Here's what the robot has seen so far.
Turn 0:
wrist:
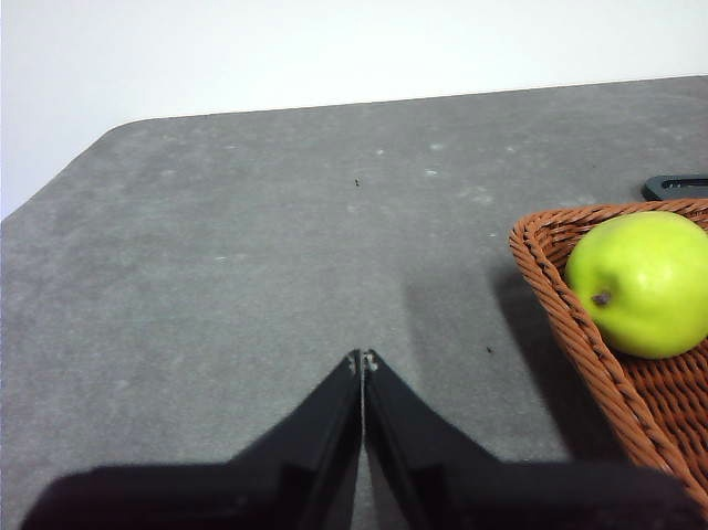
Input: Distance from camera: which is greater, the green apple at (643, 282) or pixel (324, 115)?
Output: Pixel (324, 115).
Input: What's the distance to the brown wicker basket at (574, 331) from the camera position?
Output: 0.212 metres.
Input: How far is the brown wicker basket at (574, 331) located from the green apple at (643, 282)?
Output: 0.045 metres.
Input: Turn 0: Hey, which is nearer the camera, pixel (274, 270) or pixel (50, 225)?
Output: Pixel (274, 270).
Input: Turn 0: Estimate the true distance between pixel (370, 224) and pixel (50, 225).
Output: 0.295 metres.
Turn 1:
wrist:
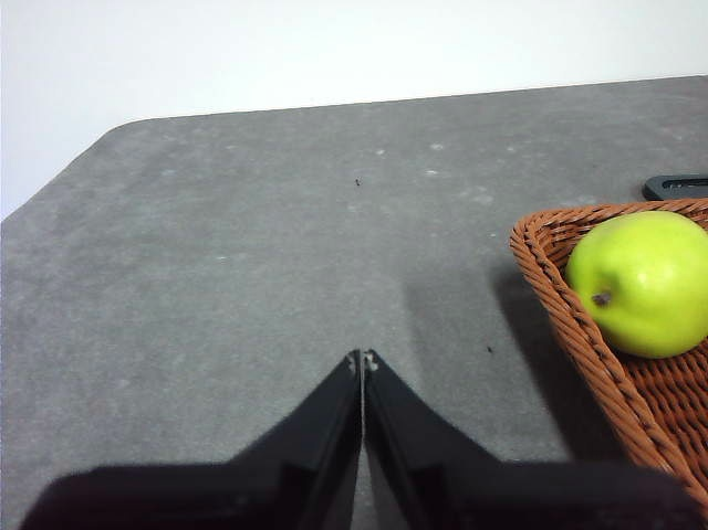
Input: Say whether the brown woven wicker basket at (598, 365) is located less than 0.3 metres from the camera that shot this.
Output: Yes.
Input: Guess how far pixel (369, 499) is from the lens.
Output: 0.225 metres.
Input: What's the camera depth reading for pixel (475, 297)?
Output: 0.340 metres.
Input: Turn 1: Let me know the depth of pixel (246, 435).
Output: 0.258 metres.
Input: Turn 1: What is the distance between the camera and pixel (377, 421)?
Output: 0.100 metres.
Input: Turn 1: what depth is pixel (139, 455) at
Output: 0.252 metres.
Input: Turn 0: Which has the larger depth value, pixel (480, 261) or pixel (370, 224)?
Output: Pixel (370, 224).
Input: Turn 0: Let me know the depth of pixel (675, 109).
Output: 0.613 metres.
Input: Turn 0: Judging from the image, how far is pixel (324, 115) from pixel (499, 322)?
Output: 0.470 metres.
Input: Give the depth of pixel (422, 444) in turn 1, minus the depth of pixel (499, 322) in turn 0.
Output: -0.232 metres.
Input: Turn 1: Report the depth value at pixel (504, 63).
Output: 0.703 metres.
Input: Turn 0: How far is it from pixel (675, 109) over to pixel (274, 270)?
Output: 0.539 metres.
